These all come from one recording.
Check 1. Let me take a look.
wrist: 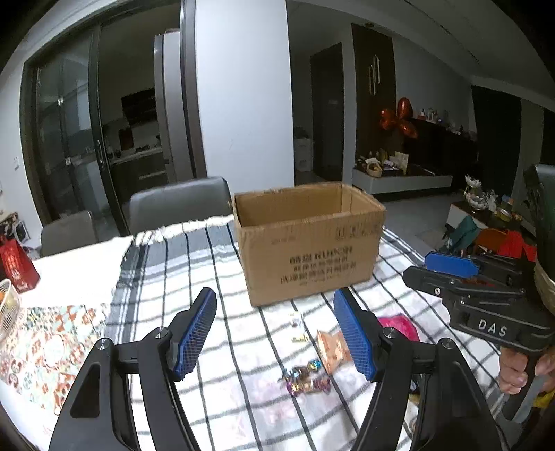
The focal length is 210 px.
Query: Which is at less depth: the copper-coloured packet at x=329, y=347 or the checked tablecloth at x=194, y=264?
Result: Between the copper-coloured packet at x=329, y=347 and the checked tablecloth at x=194, y=264, the one closer to the camera is the copper-coloured packet.
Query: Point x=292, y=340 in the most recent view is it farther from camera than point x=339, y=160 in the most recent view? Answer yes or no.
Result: no
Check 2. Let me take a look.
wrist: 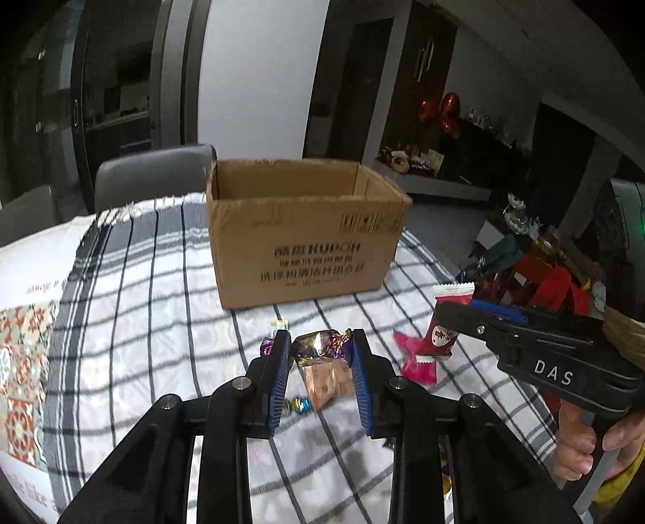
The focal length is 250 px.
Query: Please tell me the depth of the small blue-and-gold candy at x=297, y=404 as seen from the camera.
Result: The small blue-and-gold candy at x=297, y=404 lies at roughly 0.23 metres from the camera.
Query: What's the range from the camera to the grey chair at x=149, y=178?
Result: The grey chair at x=149, y=178 appears at a camera distance of 0.50 metres.
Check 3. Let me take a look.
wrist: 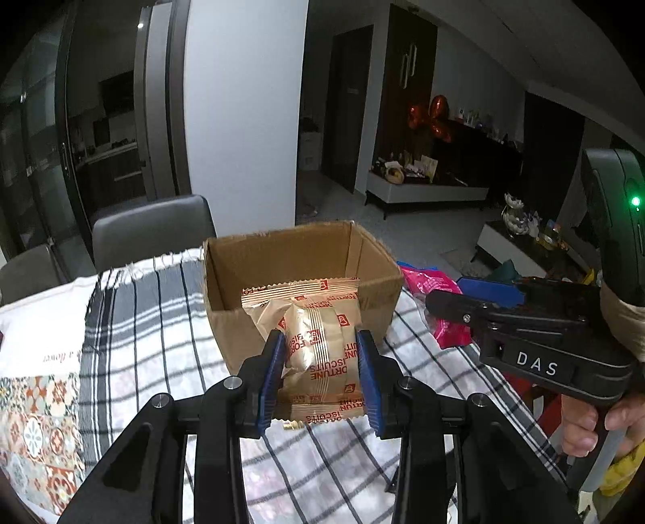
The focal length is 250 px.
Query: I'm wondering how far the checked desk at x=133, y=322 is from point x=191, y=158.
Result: Measured point to point, point x=191, y=158 and the checked desk at x=133, y=322 are 0.99 metres apart.
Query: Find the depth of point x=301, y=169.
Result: Relative to the camera, point x=301, y=169 sits at a depth of 3.32 metres.
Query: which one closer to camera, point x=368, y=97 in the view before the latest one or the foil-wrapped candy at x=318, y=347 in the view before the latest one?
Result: Between the foil-wrapped candy at x=318, y=347 in the view before the latest one and point x=368, y=97 in the view before the latest one, the nearer to the camera turns out to be the foil-wrapped candy at x=318, y=347 in the view before the latest one.
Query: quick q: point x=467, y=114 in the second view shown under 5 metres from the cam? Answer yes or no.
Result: yes
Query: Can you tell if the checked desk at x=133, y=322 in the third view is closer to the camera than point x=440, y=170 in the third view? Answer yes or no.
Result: yes
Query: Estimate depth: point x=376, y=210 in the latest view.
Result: The z-distance from the camera to point x=376, y=210 in the latest view is 2.52 metres.
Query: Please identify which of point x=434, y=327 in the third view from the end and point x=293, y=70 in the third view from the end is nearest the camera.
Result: Of point x=434, y=327 in the third view from the end and point x=293, y=70 in the third view from the end, nearest the camera position is point x=434, y=327 in the third view from the end.
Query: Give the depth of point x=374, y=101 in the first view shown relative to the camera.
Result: The distance between the lens and point x=374, y=101 in the first view shown is 1.99 metres.
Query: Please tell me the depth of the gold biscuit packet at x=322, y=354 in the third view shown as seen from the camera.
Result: The distance from the camera to the gold biscuit packet at x=322, y=354 in the third view shown is 0.10 metres.
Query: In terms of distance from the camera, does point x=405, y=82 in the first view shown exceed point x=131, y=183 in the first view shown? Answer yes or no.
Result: no
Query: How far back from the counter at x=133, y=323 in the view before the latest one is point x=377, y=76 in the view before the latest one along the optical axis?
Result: Along the optical axis, point x=377, y=76 in the view before the latest one is offset behind the counter at x=133, y=323 in the view before the latest one by 1.74 metres.
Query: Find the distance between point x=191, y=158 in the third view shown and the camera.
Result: Point x=191, y=158 in the third view shown has a depth from the camera of 1.03 metres.
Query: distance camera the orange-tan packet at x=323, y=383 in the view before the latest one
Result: The estimated depth of the orange-tan packet at x=323, y=383 in the view before the latest one from the camera is 0.23 metres.
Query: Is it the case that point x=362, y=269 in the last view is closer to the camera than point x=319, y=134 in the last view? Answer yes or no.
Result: yes
